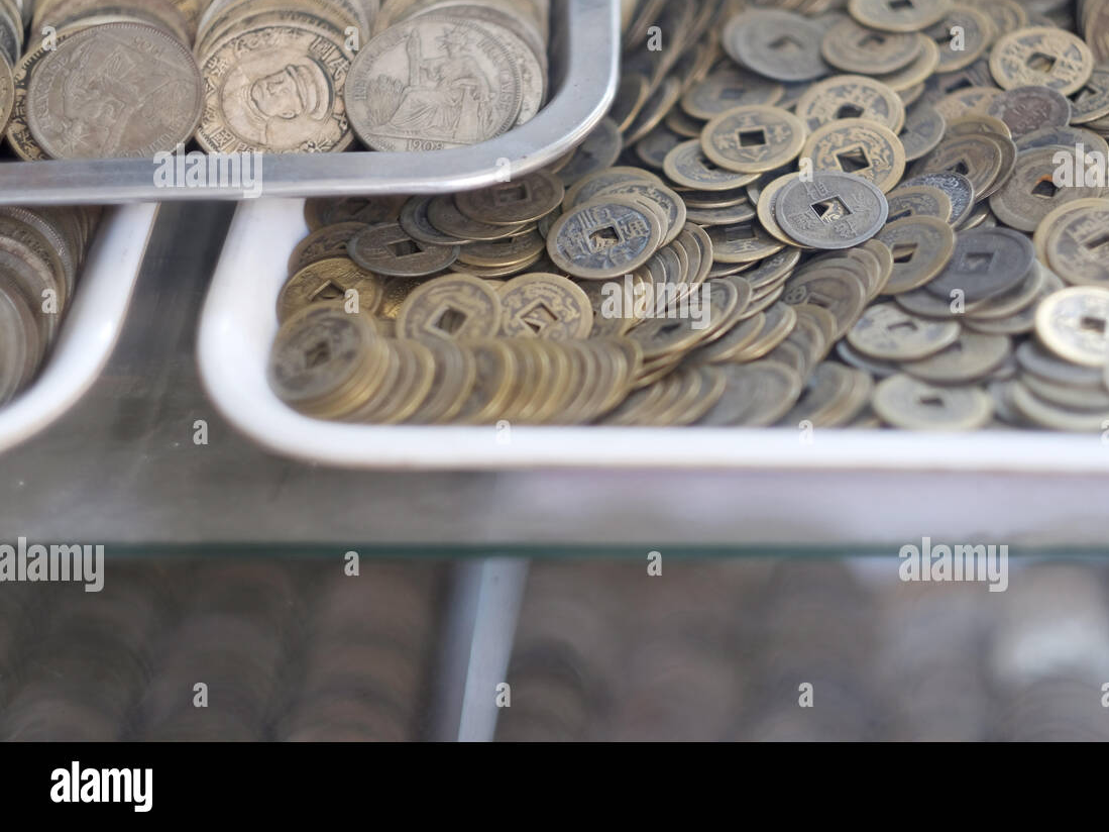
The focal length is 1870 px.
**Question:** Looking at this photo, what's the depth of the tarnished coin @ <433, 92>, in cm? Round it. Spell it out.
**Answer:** forty centimetres

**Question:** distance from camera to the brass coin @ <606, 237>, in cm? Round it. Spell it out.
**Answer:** forty centimetres

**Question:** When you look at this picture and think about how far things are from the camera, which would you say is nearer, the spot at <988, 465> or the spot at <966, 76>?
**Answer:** the spot at <988, 465>

